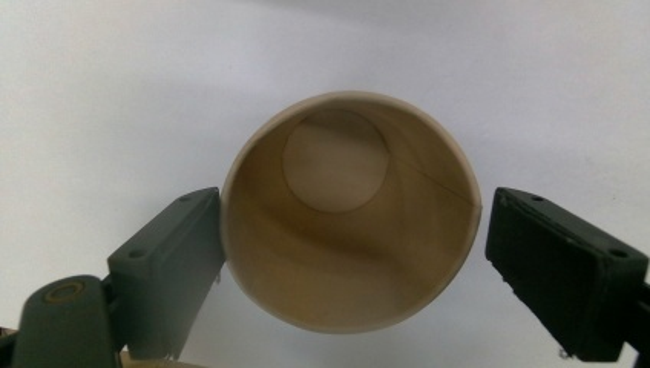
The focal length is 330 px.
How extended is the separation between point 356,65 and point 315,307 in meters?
0.113

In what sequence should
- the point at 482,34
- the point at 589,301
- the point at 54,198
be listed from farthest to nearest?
the point at 54,198
the point at 482,34
the point at 589,301

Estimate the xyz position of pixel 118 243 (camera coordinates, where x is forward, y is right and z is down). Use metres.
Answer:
(0.185, -0.115, 0.033)

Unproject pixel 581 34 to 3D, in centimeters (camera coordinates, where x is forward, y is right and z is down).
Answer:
(15.7, 12.2, -7.1)

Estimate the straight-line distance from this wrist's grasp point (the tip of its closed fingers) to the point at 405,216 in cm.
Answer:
4.0

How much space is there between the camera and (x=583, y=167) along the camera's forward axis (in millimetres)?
175

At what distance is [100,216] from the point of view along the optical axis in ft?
0.591

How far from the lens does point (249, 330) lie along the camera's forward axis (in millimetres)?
203

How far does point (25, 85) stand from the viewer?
0.160 m

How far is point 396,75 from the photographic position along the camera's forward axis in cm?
16.1

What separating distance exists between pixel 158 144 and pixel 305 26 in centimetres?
9.4

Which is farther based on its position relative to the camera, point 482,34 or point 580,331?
point 482,34

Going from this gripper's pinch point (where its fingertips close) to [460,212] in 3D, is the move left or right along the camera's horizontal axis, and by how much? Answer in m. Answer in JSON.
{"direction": "right", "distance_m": 0.030}

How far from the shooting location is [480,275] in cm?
19.3

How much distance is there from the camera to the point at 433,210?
0.382ft

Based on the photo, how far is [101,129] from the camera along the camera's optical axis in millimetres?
167

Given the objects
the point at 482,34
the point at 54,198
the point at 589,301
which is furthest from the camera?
the point at 54,198

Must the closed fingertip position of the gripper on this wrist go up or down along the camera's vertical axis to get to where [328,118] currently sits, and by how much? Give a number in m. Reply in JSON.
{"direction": "up", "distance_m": 0.039}

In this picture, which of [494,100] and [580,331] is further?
[494,100]

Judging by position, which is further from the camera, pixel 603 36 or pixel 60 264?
pixel 60 264

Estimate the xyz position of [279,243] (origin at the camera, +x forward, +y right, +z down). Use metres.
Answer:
(0.131, -0.018, 0.023)

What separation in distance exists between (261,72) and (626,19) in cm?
17.3

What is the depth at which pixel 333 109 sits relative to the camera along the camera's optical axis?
0.165 metres

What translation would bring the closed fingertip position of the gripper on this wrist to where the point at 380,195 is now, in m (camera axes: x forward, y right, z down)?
(0.059, 0.020, 0.000)

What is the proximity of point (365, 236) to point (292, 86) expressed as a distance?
0.264 feet

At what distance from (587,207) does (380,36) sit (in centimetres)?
14.6

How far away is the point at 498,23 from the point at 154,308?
17.7 cm
